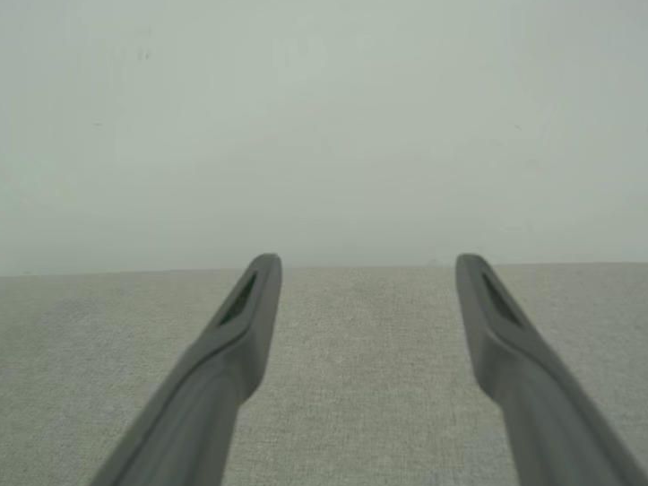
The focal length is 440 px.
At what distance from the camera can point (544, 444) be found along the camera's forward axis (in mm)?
61

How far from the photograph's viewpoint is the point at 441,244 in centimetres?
67.9

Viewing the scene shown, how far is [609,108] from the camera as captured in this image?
554mm

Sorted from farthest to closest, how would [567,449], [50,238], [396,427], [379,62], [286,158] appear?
[50,238]
[286,158]
[379,62]
[396,427]
[567,449]

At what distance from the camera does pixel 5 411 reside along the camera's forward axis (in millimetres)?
332

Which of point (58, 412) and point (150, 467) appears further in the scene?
point (58, 412)

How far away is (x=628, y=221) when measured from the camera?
1.992 ft

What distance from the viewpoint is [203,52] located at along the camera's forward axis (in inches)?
24.99

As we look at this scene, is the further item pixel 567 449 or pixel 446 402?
pixel 446 402

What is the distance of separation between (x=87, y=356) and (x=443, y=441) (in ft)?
0.987

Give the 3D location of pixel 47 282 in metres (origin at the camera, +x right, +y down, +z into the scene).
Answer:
(-0.346, 0.050, 0.571)

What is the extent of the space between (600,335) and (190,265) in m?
0.642

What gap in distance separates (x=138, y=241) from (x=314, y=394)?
1.910 ft

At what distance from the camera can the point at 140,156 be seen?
719 mm

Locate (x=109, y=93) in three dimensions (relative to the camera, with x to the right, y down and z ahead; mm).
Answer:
(-325, -228, 687)

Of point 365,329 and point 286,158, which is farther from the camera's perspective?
point 286,158

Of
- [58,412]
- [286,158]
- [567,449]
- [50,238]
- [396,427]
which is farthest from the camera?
[50,238]

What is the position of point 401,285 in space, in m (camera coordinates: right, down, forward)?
(0.082, 0.044, 0.449)

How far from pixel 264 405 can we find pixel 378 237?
427 mm

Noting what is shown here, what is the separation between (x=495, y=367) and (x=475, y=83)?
22.86 inches

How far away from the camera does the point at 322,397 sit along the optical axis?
1.001 ft

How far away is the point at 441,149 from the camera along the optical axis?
24.43 inches

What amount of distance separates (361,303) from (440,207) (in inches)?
11.81
